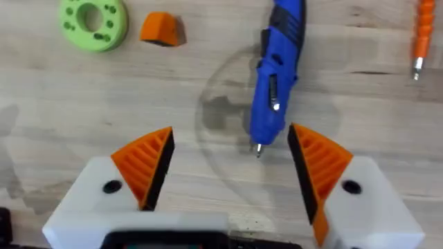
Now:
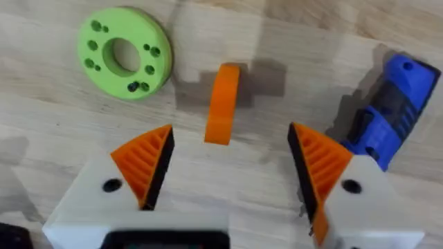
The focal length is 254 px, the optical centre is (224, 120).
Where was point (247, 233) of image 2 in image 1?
[208, 178]
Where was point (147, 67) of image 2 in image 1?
[107, 22]
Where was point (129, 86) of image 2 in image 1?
[94, 35]
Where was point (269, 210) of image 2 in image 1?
[222, 148]
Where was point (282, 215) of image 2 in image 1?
[234, 152]
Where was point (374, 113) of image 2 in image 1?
[270, 28]
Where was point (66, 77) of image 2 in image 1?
[52, 46]
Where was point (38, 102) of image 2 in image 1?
[29, 71]
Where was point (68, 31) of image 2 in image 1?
[54, 10]
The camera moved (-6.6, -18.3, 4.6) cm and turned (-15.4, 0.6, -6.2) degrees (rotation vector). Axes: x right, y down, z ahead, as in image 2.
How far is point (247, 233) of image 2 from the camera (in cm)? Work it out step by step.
Same point in image 1: (208, 178)
Lens distortion: small
Without the rotation = (208, 178) rotated by (15.4, -0.6, 6.2) degrees = (203, 107)
Disparity in y = 107 - 233 = -126 px
Pixels from centre = 107 - 120 = -13 px
Depth = (focal length * move down - pixels from centre * move ahead) / disparity = (254 * (-18.3) - (-13) * 4.6) / (-126) = (-4648.2 - (-59.8)) / (-126) = -4588.4 / (-126) = 36.4 cm
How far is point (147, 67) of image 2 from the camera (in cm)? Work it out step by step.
Same point in image 1: (107, 22)
Lens distortion: small
Without the rotation = (107, 22) rotated by (15.4, -0.6, 6.2) degrees = (101, -84)
Disparity in y = -84 - 67 = -151 px
Pixels from centre = -84 - 120 = -204 px
Depth = (focal length * move down - pixels from centre * move ahead) / disparity = (254 * (-18.3) - (-204) * 4.6) / (-151) = (-4648.2 - (-938.4)) / (-151) = -3709.8 / (-151) = 24.6 cm
